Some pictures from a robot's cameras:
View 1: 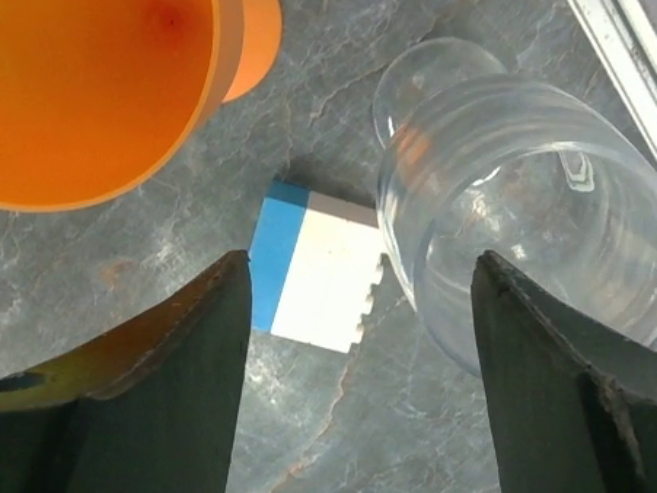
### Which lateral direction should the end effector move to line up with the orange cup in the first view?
left

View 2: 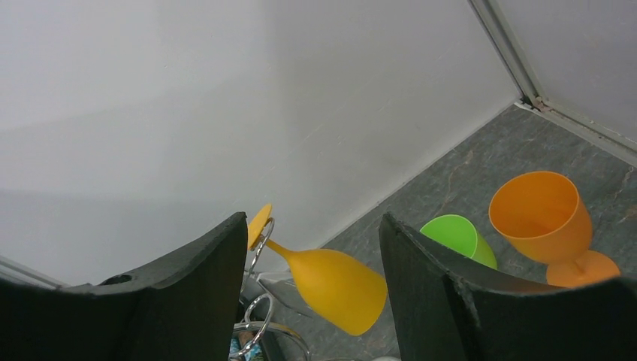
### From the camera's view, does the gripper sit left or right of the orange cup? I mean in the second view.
left

